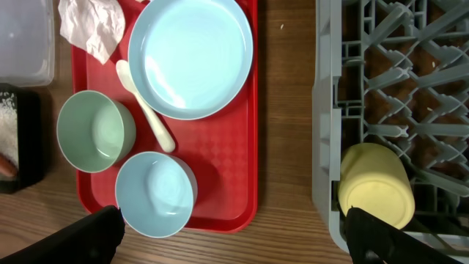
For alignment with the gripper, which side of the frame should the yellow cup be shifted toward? left
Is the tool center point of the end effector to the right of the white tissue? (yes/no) yes
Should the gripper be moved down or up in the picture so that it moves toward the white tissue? up
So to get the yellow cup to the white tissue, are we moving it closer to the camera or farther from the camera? farther
